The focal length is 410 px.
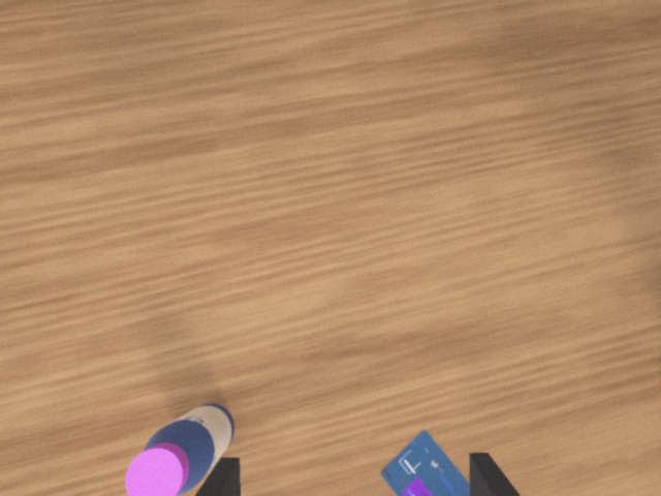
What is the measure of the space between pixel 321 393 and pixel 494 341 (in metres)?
0.168

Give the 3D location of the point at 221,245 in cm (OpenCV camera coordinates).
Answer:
(-10.2, -0.2, 38.9)

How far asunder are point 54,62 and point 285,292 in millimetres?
328

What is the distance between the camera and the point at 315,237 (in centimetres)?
39.5

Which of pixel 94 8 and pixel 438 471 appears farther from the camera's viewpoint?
pixel 94 8

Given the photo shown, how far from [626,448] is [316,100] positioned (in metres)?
0.445

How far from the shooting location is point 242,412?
357 millimetres

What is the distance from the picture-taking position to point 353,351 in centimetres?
37.3

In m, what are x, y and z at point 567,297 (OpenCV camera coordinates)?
(0.233, 0.048, 0.394)

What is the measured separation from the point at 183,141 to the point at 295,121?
0.369ft

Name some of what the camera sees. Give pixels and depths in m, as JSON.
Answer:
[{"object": "card", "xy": [425, 471], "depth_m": 0.352}, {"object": "bottle", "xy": [181, 453], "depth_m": 0.241}]

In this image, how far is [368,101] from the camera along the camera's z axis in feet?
1.410

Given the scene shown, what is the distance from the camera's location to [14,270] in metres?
0.375

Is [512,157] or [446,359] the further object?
[512,157]

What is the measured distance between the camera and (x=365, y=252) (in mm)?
394

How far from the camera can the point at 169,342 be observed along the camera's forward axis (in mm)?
367

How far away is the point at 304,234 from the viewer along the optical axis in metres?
0.395
